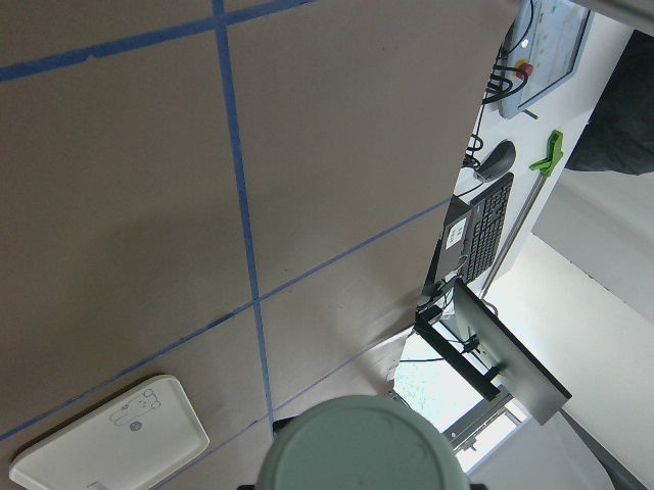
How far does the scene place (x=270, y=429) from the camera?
40.45 inches

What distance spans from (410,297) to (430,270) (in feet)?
0.459

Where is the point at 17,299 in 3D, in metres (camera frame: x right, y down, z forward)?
(-0.284, 0.048, 0.434)

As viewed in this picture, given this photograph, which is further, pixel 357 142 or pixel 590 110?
pixel 590 110

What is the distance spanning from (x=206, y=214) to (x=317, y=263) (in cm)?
23.8

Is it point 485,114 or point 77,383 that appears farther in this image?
point 485,114

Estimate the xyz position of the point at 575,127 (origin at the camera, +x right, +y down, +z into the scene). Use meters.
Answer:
(0.657, -0.317, 1.250)

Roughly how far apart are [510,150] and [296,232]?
2.181ft

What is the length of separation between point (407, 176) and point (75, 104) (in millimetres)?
465

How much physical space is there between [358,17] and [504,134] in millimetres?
667

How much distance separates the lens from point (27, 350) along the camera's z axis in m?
0.479

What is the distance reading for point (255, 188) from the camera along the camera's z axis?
0.528 m

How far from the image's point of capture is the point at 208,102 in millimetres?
423

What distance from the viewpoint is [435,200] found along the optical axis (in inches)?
31.84

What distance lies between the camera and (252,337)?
73.3cm

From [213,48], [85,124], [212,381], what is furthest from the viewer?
[212,381]

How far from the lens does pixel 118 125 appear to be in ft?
1.265

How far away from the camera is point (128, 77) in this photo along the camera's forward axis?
36.6cm

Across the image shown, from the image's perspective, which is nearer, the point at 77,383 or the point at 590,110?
the point at 77,383

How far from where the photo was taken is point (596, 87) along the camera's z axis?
116.2cm

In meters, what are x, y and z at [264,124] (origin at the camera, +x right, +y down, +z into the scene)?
(-0.063, -0.124, 0.477)

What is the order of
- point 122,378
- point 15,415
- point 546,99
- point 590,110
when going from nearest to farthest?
point 15,415 < point 122,378 < point 546,99 < point 590,110

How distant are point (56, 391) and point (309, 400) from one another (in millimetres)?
608
